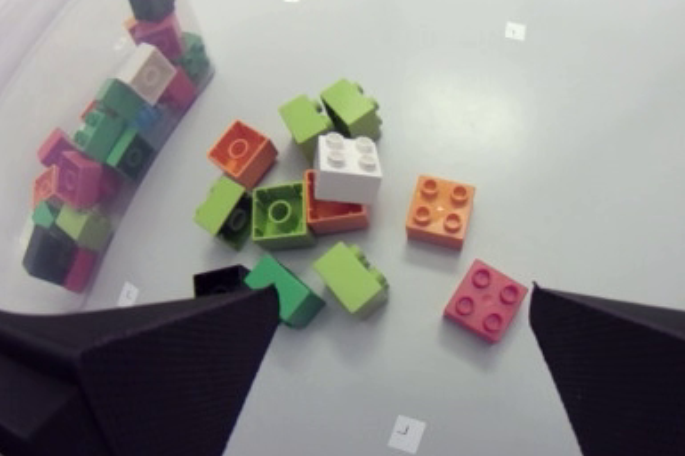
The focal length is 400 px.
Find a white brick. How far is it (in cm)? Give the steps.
Location: (346, 157)
Opposite edges: (315, 165), (381, 171)
Size in the image = sqrt((381 - 315)^2 + (171 - 165)^2) = 66 px
Actual size: about 3.3 cm
Depth = focal length * actual size / size in the image = 400 * 3.3 / 66 = 20.0 cm
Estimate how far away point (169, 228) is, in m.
0.239
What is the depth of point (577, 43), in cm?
27.9
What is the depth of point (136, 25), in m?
0.195
